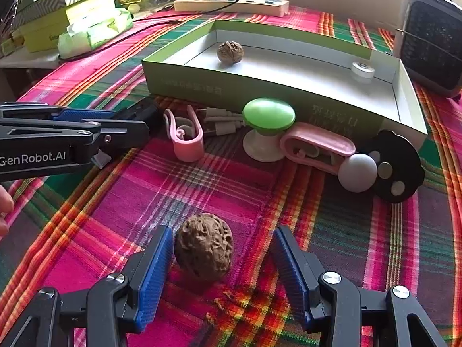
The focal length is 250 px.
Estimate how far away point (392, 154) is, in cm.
12.9
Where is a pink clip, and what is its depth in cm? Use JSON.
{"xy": [307, 144], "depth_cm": 15.4}
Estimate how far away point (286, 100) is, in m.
0.164
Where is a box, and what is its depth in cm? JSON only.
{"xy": [300, 68], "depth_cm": 24.6}
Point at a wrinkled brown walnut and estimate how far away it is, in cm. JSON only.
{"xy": [203, 242], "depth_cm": 9.9}
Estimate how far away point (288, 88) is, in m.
0.156
